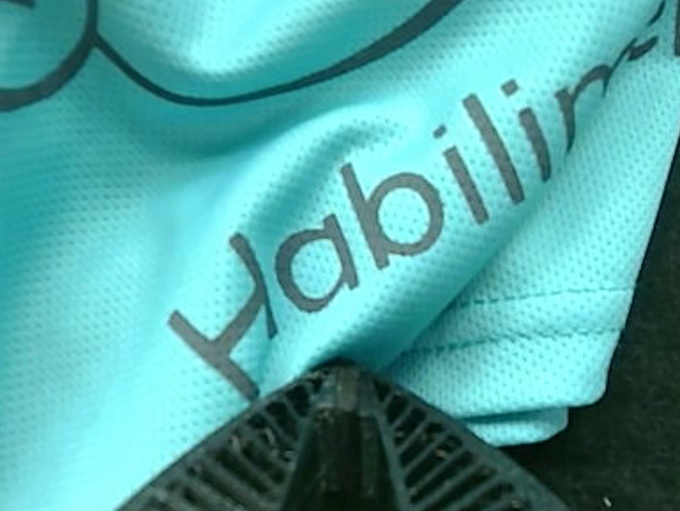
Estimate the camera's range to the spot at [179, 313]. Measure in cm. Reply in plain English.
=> The spot at [179, 313] sits 12.9cm from the camera.
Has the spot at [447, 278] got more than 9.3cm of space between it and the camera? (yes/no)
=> yes
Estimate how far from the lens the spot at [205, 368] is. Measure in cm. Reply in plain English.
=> The image puts the spot at [205, 368] at a depth of 12.7cm.
